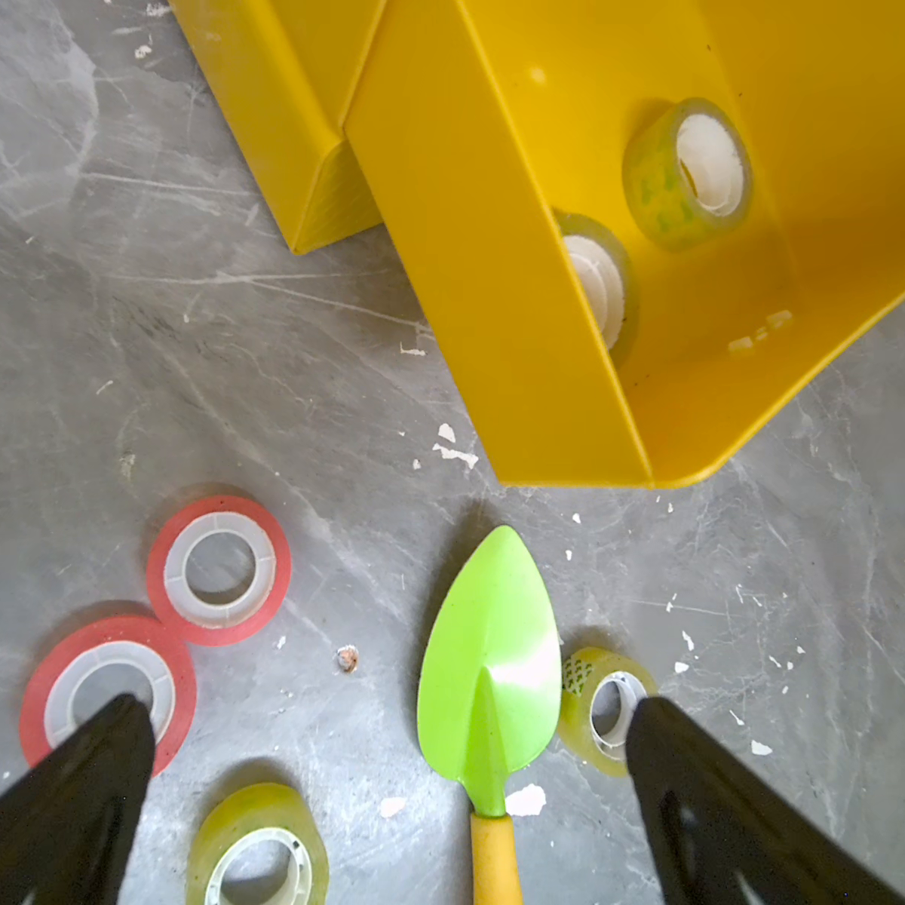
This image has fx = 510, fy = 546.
Going by the picture, should the yellow roll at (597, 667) be shifted left or right to make it less off-centre? left
Which edge of the image, left or right, is the yellow roll closer to than the gripper is? right
